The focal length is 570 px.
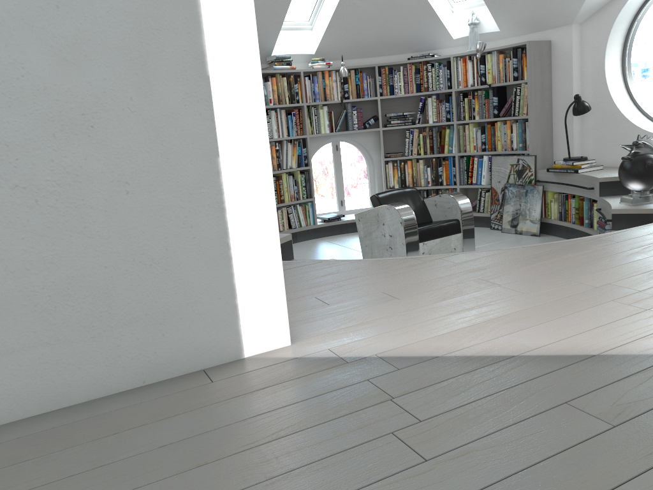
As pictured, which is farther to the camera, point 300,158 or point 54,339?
point 300,158

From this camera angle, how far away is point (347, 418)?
1.36 meters

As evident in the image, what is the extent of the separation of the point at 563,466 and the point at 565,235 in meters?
5.16

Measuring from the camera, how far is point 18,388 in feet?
4.92

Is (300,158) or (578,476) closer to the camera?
(578,476)

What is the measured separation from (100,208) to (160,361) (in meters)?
0.48

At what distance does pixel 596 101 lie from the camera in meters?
5.87

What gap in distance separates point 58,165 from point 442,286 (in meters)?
1.51

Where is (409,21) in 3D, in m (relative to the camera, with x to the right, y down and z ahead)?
(0.96, -2.41, 6.60)

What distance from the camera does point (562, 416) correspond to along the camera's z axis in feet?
4.21

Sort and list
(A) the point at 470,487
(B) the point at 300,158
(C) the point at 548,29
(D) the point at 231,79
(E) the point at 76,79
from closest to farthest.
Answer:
(A) the point at 470,487 → (E) the point at 76,79 → (D) the point at 231,79 → (C) the point at 548,29 → (B) the point at 300,158

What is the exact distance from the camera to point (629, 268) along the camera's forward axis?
2341 millimetres

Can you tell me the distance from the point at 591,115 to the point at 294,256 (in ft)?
11.4

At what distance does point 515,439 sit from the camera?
1.21m

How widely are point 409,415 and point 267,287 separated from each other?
2.10ft

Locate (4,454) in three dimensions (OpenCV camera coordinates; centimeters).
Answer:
(-77, 54, 134)

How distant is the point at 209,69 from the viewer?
1.63 meters

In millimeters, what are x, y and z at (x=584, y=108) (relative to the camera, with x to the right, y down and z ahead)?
(2569, -1193, 5629)

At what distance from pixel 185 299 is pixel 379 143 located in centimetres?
597

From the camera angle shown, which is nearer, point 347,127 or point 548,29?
point 548,29

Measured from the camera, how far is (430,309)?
6.80 ft

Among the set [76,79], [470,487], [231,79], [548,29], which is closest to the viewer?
[470,487]

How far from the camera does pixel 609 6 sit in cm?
557
